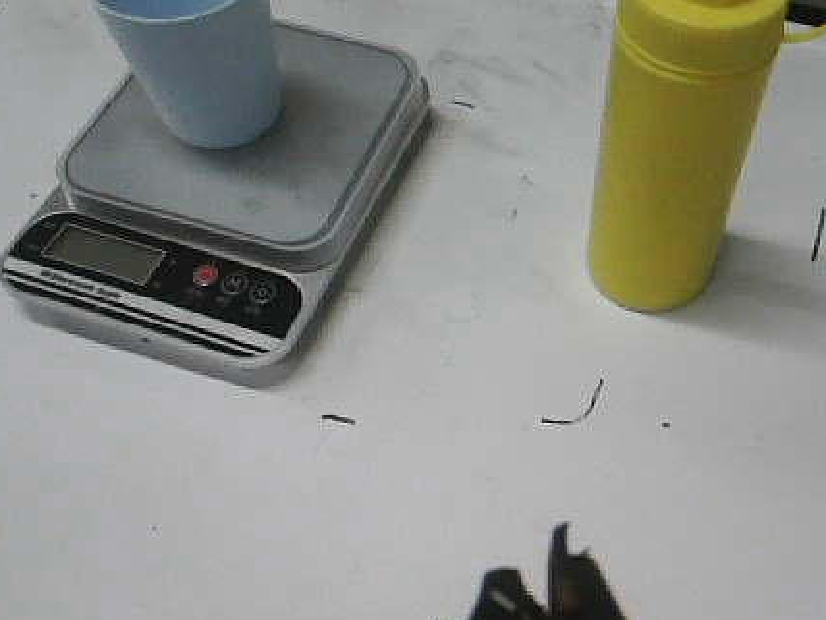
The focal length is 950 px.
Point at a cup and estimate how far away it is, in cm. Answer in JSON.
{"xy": [188, 35], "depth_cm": 39.3}
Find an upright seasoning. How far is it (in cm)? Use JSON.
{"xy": [682, 130], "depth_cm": 36.3}
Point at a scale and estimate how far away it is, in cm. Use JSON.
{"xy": [226, 190], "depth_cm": 45.0}
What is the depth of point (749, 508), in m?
0.409
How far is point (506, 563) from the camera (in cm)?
39.3
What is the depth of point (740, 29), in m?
0.328
